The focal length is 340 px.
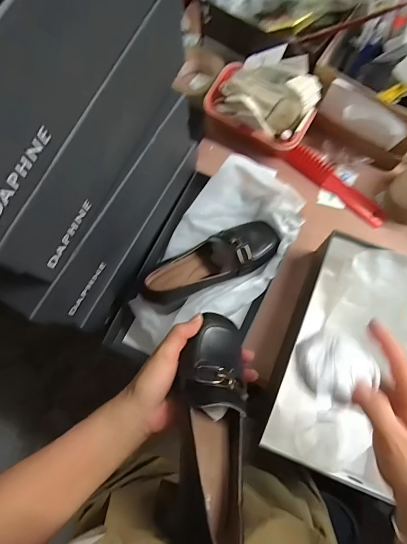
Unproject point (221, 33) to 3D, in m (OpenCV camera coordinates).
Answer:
(0.032, -0.394, 0.592)

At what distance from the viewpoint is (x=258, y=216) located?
53.6 cm

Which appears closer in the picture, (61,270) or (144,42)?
(144,42)

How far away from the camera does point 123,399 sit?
0.337 metres

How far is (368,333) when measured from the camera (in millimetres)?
314

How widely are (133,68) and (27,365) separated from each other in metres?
1.204

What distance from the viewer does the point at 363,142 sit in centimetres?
55.2

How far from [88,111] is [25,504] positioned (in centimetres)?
34.2

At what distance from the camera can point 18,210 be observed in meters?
0.266

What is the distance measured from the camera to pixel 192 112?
1.934ft

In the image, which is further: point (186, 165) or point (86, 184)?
point (186, 165)

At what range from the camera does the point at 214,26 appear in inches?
23.03

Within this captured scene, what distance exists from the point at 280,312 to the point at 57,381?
99.2 cm

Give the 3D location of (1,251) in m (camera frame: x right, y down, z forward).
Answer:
(-0.153, -0.015, 0.268)

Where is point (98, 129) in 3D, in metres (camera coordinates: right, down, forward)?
(-0.093, -0.126, 0.316)

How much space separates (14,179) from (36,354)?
3.754ft

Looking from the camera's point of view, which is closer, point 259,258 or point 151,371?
point 151,371

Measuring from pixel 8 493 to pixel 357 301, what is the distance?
0.450m

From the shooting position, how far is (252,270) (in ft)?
1.682

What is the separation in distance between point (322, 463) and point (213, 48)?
655 mm

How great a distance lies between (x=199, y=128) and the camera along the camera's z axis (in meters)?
0.605
